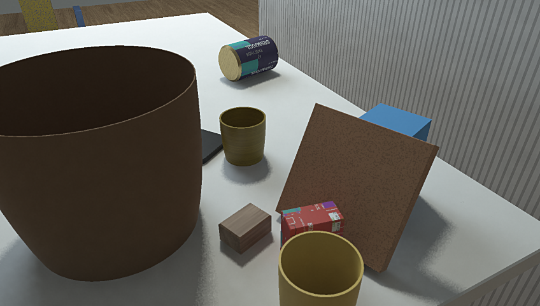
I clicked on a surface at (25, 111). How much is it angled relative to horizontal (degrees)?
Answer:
88
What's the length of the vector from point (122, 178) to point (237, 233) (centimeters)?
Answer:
14
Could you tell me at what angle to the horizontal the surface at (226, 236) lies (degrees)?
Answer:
90
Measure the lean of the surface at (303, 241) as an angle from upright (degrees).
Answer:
0
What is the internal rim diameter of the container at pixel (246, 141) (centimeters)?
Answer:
6
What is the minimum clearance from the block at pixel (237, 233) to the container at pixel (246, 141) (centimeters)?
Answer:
10
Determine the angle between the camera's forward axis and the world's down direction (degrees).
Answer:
57
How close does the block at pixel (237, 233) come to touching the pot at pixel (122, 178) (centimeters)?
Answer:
3
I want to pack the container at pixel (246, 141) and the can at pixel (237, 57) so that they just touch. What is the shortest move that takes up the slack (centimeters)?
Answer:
22
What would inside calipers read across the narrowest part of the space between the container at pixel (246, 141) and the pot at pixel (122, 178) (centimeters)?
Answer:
6
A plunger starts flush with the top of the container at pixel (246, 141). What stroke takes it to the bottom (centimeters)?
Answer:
6
